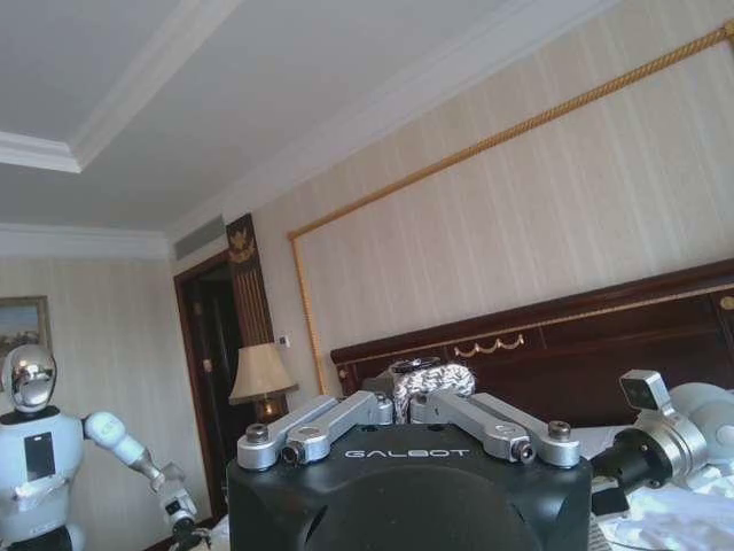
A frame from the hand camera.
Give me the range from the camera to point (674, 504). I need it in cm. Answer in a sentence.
Point (674, 504) has a depth from the camera of 105cm.
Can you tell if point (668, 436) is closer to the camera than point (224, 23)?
yes
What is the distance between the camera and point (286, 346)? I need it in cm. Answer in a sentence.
The camera is separated from point (286, 346) by 304cm.
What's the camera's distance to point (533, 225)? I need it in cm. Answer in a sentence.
Point (533, 225) sits 202cm from the camera.
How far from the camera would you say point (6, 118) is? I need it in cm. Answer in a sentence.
From where the picture was taken, point (6, 118) is about 220cm away.
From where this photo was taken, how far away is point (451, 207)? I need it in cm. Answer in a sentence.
Looking through the camera, point (451, 207) is about 227cm away.
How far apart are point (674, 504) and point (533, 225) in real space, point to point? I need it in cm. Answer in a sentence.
Point (533, 225) lies at a distance from point (674, 504) of about 124cm.
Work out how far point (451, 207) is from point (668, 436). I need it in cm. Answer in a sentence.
The vector from point (451, 207) to point (668, 436) has a length of 185cm.
